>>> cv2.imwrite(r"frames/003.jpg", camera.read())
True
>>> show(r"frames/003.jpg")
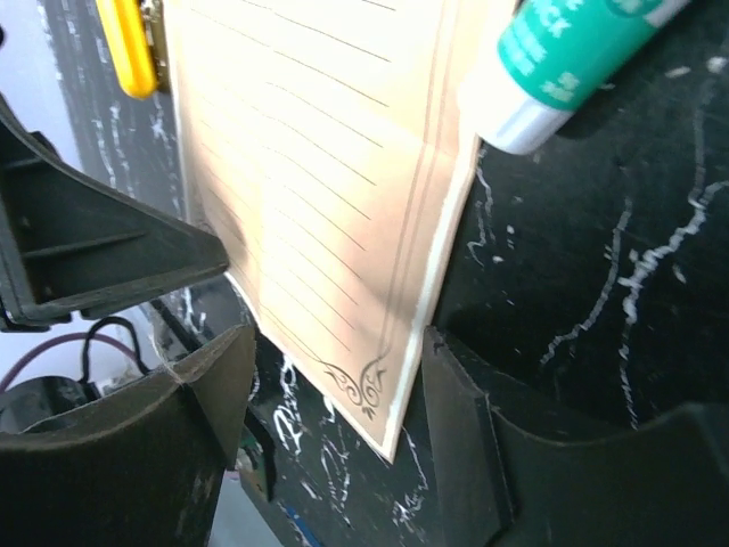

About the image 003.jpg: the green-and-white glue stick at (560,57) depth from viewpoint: 8.0 centimetres
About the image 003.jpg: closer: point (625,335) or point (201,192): point (625,335)
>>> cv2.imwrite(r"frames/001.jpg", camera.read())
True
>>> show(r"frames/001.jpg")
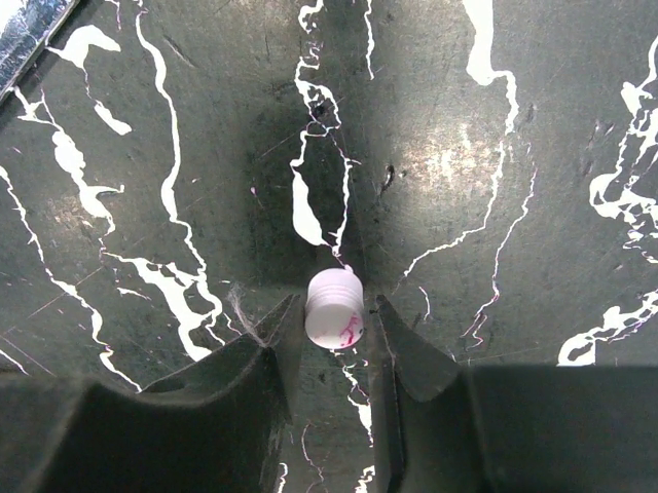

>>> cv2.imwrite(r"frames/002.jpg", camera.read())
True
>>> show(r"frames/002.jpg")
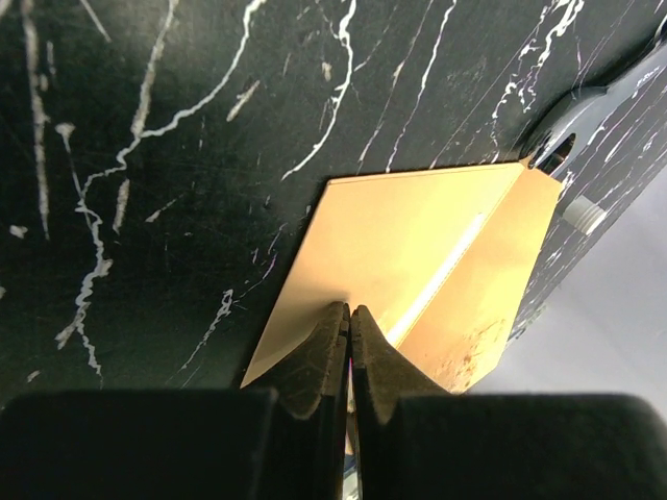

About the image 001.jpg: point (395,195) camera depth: 14.6 centimetres
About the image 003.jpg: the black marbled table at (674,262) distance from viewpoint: 9.3 centimetres
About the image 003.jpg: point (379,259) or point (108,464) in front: point (108,464)
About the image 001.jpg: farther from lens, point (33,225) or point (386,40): point (33,225)
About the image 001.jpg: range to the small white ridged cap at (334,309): 14.1 centimetres
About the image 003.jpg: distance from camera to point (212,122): 22.5 centimetres
